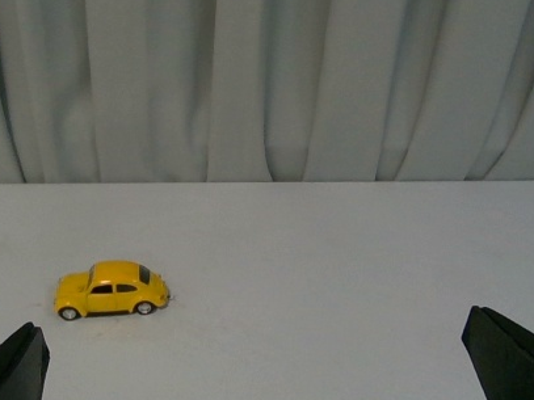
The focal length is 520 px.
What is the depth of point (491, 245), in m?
0.581
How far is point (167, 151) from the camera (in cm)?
65.1
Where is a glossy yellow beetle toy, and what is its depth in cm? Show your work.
Pixel: (116, 287)
Opposite edges: (57, 293), (164, 284)
Span in the image = sqrt((164 - 57)^2 + (293 - 284)^2) = 107 px
Real span: about 9.7 cm
Depth = focal length * real span / span in the image = 520 * 9.7 / 107 = 47.1 cm
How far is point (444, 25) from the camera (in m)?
0.558
